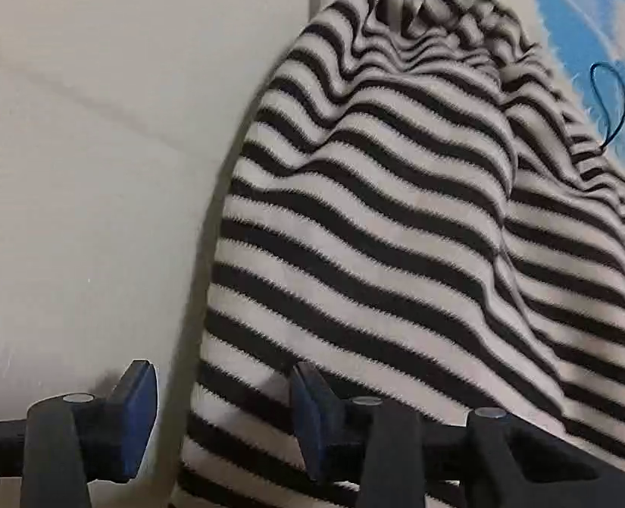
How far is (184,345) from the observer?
207 mm

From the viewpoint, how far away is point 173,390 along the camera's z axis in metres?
0.200

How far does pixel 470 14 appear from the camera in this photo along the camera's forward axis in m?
0.250

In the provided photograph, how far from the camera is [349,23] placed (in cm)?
22.8

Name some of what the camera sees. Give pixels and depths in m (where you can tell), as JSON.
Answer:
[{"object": "thin black cord", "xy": [611, 105]}, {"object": "black-and-white striped garment", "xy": [396, 218], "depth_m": 0.195}]

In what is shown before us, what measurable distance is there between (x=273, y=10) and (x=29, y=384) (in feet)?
0.679

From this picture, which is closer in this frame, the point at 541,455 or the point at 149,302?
the point at 541,455

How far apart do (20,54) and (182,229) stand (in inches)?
3.84

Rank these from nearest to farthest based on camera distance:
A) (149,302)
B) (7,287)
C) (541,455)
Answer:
1. (541,455)
2. (7,287)
3. (149,302)

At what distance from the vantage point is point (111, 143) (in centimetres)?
20.6

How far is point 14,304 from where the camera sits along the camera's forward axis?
17.5 cm

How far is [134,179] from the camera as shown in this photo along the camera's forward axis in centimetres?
20.8

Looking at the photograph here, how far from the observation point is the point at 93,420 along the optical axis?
0.307ft

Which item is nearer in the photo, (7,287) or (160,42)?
(7,287)

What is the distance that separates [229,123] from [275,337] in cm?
10.5

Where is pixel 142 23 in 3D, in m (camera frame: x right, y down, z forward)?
(-0.072, -0.101, 0.223)

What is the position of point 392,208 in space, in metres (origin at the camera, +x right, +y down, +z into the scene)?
(0.028, -0.016, 0.196)

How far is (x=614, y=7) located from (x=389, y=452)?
67.2cm
